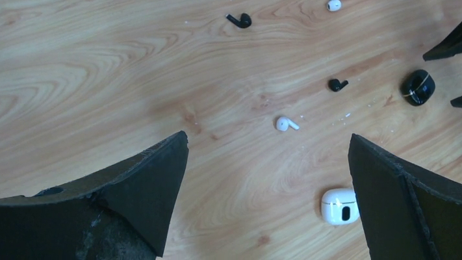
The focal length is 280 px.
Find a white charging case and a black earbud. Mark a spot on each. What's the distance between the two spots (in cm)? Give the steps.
White charging case: pixel (340, 207), depth ~ 35.5 cm
Black earbud: pixel (244, 23), depth ~ 34.4 cm
Difference in the image plane ~ 26.0 cm
Depth difference = 35.5 - 34.4 = 1.1 cm
Straight-line distance = sqrt(difference in the image plane**2 + depth difference**2) = sqrt(26.0**2 + 1.1**2) = 26.0 cm
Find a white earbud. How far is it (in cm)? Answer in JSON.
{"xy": [334, 4], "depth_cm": 38.4}
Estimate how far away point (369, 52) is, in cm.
40.9
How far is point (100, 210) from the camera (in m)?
0.072
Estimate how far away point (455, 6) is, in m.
0.468
